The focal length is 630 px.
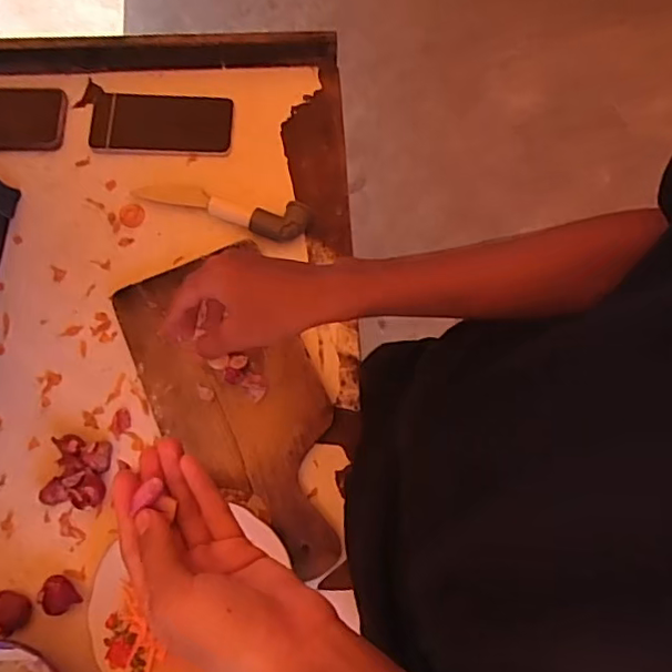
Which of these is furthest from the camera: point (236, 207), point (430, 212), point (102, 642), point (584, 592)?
point (430, 212)

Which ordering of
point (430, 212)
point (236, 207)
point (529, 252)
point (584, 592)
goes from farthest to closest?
point (430, 212)
point (236, 207)
point (584, 592)
point (529, 252)

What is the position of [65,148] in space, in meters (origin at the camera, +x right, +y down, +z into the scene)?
(-0.315, -0.219, 0.732)

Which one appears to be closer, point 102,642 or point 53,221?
point 102,642

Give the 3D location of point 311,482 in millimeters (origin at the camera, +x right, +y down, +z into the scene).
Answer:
(-25, 147, 627)

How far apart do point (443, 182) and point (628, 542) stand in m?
1.224

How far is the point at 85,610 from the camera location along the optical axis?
1.866 feet

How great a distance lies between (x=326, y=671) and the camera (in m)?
0.285

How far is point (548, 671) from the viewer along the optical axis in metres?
0.481

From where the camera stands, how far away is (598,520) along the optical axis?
504 millimetres

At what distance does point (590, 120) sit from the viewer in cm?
160.0

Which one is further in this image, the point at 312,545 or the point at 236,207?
the point at 236,207

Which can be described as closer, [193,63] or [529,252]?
[529,252]

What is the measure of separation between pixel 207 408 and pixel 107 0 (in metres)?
1.542

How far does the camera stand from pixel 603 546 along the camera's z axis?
50.0 cm

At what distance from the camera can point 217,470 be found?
0.616 metres

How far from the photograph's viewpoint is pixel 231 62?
2.498 ft

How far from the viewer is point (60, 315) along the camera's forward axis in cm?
67.3

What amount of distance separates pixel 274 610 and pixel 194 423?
0.349 meters

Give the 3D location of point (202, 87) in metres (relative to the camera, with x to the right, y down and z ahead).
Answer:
(-0.160, -0.299, 0.753)

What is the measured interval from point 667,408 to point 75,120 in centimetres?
69.1

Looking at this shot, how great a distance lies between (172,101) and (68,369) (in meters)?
0.338

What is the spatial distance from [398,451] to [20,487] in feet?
1.238
